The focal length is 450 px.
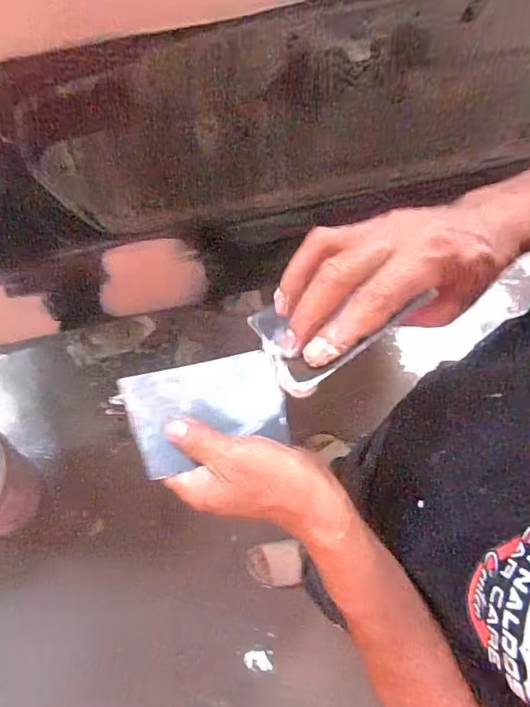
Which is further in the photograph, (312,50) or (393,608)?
(312,50)

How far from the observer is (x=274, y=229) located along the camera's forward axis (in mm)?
792

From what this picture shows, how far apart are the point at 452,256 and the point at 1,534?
1.289 meters

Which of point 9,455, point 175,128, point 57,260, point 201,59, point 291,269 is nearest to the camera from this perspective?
point 291,269

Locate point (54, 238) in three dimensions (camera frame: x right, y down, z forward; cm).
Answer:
(-31.6, -16.5, 65.8)

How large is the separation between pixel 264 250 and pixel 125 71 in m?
0.372

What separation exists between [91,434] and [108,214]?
0.863 meters

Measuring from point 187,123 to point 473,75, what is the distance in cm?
37.7

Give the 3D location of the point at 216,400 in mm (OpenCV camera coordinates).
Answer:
(-41, 39, 347)

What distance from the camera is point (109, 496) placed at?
125.1 cm

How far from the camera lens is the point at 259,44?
0.538 m

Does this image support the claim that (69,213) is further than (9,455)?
No

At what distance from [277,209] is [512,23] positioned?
33.4 centimetres

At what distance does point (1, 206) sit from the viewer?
586mm

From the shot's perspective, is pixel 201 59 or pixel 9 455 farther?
pixel 9 455

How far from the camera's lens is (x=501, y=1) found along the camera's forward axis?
0.606 meters

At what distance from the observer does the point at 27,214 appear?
0.610 m

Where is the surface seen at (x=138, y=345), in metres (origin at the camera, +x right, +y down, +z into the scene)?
(-0.415, -0.018, 1.414)

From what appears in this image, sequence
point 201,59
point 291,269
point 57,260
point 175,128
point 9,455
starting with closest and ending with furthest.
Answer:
point 291,269 < point 201,59 < point 175,128 < point 57,260 < point 9,455

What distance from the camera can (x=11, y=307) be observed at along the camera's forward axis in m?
0.738

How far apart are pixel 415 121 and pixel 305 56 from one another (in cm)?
21.6

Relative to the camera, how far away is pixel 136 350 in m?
1.411

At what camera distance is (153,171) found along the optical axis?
63.4cm
